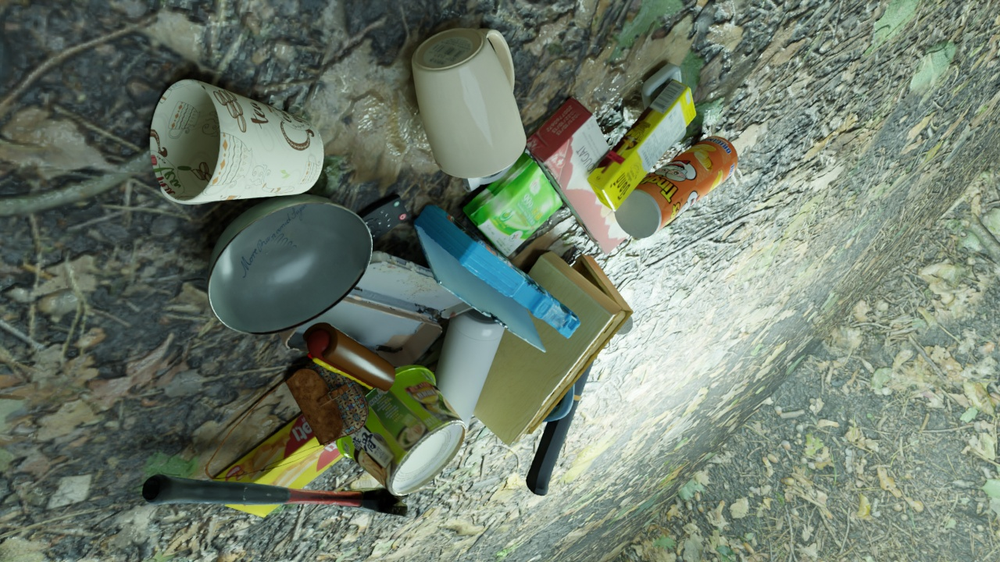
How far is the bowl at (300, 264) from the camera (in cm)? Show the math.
Endpoints: (210, 263), (369, 263)
Actual size ≈ 13.8 cm
Apparent size = 369 - 210 = 159 px
Focal length ≈ 720 px
Depth = focal length × actual size / apparent size = 720 × 13.8 / 159 = 62.5 cm
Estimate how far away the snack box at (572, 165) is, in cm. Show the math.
Endpoints: (544, 121), (627, 238)
Actual size ≈ 17.0 cm
Apparent size = √((627 - 544)² + (238 - 121)²) = 143 px
Depth = focal length × actual size / apparent size = 720 × 17.0 / 143 = 85.6 cm
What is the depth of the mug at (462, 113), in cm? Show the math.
Endpoints: (455, 28), (481, 177)
Actual size ≈ 13.0 cm
Apparent size = √((481 - 455)² + (177 - 28)²) = 151 px
Depth = focal length × actual size / apparent size = 720 × 13.0 / 151 = 62.0 cm
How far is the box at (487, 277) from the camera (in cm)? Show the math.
Endpoints: (414, 220), (567, 338)
Actual size ≈ 21.7 cm
Apparent size = √((567 - 414)² + (338 - 220)²) = 193 px
Depth = focal length × actual size / apparent size = 720 × 21.7 / 193 = 81.0 cm
